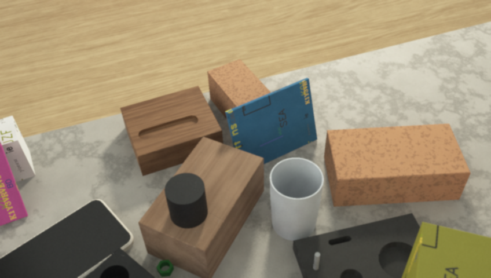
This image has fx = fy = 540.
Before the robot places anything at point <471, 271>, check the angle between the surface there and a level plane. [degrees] 0 deg
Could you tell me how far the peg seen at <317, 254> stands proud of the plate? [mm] 22mm
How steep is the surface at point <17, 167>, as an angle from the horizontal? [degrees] 90 deg
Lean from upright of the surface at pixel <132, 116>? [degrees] 90 deg
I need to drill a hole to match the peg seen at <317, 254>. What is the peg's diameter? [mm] 4mm
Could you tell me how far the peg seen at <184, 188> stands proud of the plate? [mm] 34mm
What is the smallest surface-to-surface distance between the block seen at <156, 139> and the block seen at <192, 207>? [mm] 18mm
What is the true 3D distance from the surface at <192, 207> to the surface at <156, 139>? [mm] 138mm
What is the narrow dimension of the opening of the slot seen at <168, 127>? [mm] 15mm
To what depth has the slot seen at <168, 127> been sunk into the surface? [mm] 4mm
